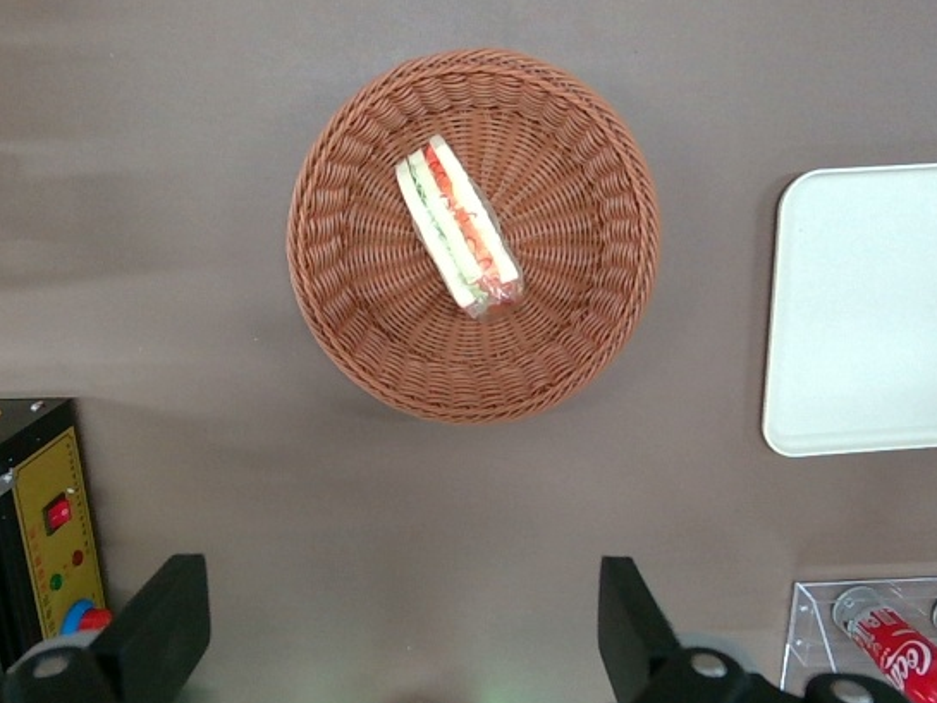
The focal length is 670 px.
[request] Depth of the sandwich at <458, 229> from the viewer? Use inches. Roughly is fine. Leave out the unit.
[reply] 19
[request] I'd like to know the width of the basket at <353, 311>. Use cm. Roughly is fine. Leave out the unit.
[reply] 29
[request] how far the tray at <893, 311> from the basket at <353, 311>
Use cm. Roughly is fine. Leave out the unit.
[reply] 49
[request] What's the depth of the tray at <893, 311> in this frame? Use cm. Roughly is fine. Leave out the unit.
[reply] 61
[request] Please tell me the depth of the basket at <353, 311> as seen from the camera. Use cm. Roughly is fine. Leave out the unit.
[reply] 57
